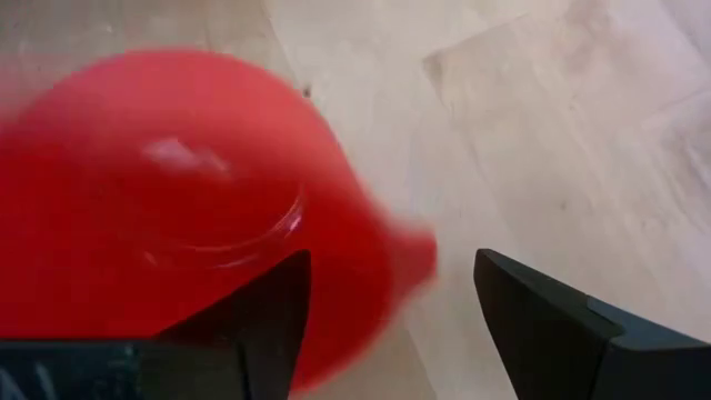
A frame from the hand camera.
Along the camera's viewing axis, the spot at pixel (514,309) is 8 cm out.
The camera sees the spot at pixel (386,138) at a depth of 13 cm.
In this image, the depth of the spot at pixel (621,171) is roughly 13 cm.
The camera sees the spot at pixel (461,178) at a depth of 13 cm.
